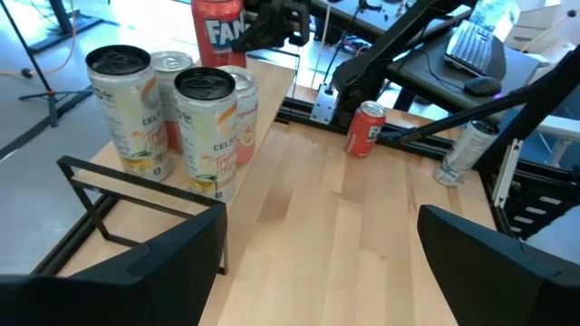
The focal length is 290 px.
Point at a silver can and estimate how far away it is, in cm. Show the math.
Location: (480, 132)
Opposite edges: (440, 182), (488, 122)
Size in the image = √((488 - 440)² + (182 - 122)²) = 77 px
Actual size ≈ 15.9 cm
Depth = focal length · actual size / size in the image = 290 · 15.9 / 77 = 59.9 cm
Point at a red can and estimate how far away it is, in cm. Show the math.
Location: (218, 14)
Opposite edges: (196, 35), (241, 32)
Size in the image = √((241 - 196)² + (35 - 32)²) = 45 px
Actual size ≈ 5.8 cm
Depth = focal length · actual size / size in the image = 290 · 5.8 / 45 = 37.4 cm
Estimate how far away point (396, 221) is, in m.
0.569
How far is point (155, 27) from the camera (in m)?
2.884
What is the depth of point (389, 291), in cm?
47.0
